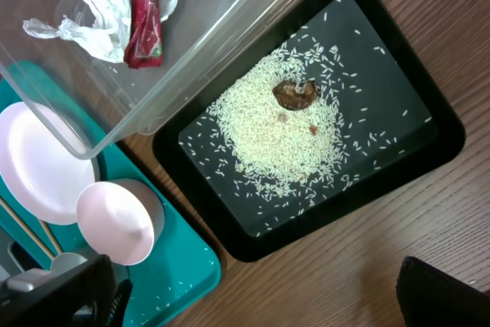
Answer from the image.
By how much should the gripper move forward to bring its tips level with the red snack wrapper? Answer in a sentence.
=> Projected onto the approach axis, the distance from the fingertips to the red snack wrapper comes to 266 mm.
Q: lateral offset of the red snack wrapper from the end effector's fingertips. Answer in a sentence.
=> The side offset from the fingertips to the red snack wrapper works out to 123 mm to the left.
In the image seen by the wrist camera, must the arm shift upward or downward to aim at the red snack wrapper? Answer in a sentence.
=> From the wrist cam's viewpoint, getting the tool on the red snack wrapper means going up.
